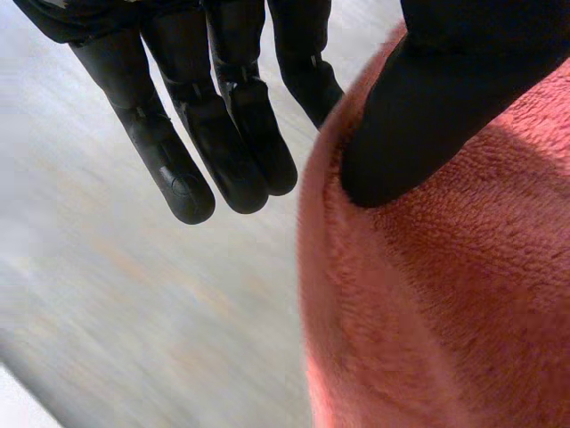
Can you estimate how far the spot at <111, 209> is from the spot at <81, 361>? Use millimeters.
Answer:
Around 233 mm.
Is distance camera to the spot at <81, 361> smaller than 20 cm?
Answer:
No.
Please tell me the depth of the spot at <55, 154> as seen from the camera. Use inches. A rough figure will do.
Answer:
Around 23 in.
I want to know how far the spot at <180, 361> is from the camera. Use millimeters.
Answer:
Around 507 mm.
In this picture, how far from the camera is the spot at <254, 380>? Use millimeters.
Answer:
Around 495 mm.
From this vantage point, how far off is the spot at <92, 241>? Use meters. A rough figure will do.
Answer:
Around 0.56 m.
